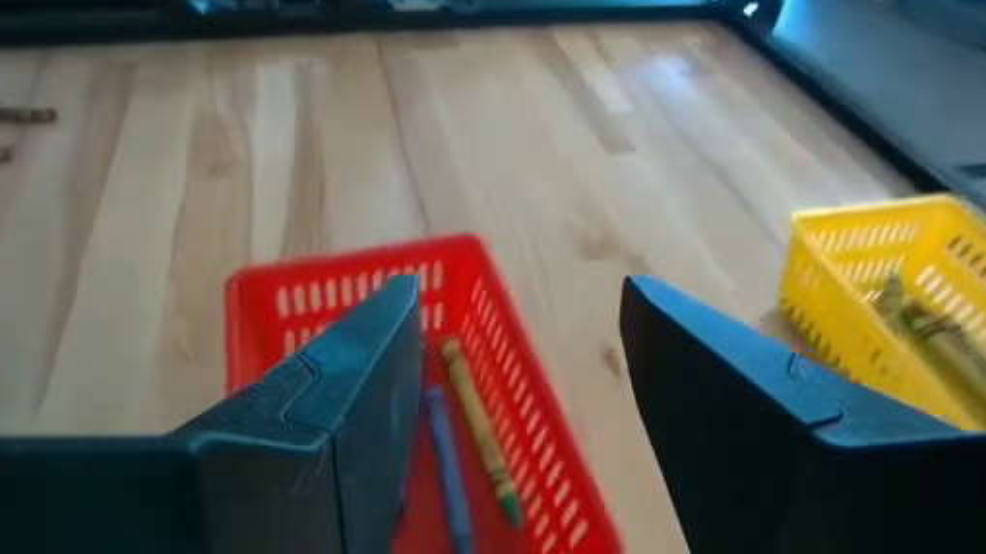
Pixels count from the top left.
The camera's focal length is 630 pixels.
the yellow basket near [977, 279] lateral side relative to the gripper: right
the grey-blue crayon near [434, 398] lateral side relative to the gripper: left
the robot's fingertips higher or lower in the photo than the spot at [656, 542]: higher
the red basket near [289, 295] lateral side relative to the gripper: left
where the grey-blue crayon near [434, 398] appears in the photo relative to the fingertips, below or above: below
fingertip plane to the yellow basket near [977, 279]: 19.7 centimetres
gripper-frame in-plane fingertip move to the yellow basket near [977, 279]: right by 25.1 centimetres, then down by 9.6 centimetres
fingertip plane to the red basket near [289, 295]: 14.8 centimetres
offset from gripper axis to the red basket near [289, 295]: left by 9.3 centimetres, then down by 7.8 centimetres
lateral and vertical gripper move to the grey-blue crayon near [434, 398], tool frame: left by 2.9 centimetres, then down by 12.3 centimetres
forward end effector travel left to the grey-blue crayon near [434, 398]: 13.7 centimetres
